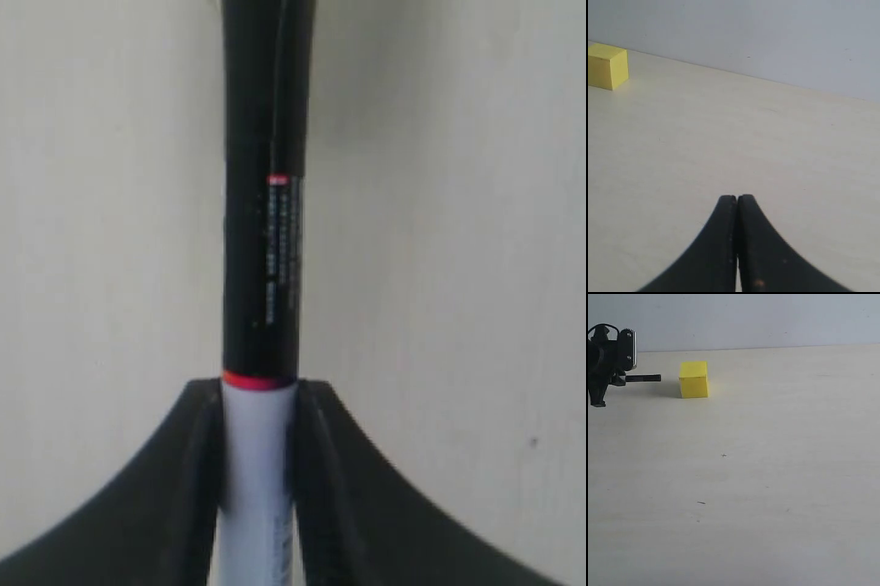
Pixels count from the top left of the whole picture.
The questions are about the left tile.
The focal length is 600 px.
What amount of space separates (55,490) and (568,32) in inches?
8.96

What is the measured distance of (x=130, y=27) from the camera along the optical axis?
0.176 meters

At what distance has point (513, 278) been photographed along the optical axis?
0.442 ft

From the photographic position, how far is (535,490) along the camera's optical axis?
14.1 cm

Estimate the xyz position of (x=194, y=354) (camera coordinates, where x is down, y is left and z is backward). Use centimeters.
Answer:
(1.9, 3.1, -18.7)

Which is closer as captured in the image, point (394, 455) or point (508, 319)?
point (508, 319)

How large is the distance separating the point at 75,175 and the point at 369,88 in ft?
0.353

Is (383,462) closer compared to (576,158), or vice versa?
(383,462)

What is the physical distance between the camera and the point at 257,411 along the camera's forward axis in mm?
102

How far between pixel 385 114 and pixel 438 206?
0.083 ft

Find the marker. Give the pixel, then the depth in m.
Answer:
[262,243], 0.095 m

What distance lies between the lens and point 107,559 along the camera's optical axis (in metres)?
0.062

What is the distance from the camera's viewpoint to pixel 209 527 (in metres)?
0.095

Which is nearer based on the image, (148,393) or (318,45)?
(318,45)

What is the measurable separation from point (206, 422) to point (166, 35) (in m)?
0.122

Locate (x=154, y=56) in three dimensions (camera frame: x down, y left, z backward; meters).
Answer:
(-0.070, 0.041, -0.173)

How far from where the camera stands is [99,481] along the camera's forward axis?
222 mm

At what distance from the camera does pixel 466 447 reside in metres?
0.148
